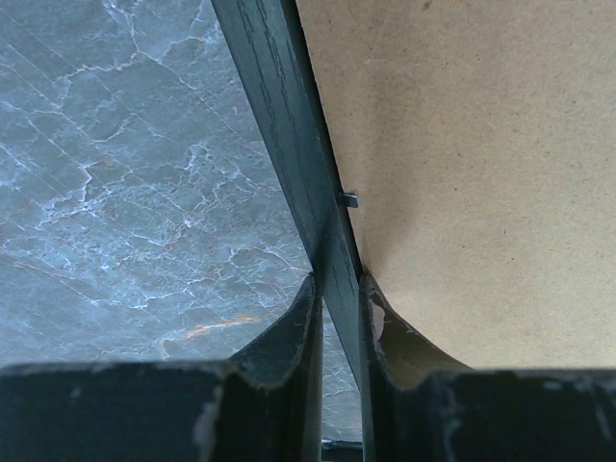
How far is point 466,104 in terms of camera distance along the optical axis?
102 millimetres

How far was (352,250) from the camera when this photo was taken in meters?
0.149

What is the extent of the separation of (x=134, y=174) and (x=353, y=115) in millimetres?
82

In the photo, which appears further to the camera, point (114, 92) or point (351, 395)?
point (351, 395)

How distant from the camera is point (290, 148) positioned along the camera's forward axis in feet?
0.409

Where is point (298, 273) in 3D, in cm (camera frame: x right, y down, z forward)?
(-0.3, 1.8, 17.2)

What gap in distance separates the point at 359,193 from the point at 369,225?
14 millimetres

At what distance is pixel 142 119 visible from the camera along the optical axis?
132 millimetres

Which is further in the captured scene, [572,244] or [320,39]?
[572,244]

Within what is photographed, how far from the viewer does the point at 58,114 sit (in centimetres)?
13.8

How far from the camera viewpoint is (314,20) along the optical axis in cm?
9.7

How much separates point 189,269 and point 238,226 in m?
0.042

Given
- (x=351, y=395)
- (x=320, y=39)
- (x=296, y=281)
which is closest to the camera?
(x=320, y=39)

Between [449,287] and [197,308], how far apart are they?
0.122 meters

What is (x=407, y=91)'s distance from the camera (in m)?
0.104

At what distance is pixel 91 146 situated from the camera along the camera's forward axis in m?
0.145

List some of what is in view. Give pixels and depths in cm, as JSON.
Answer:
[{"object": "rail", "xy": [295, 126], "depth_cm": 11.8}]

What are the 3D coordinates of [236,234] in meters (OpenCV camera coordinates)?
(-0.027, 0.001, 0.162)
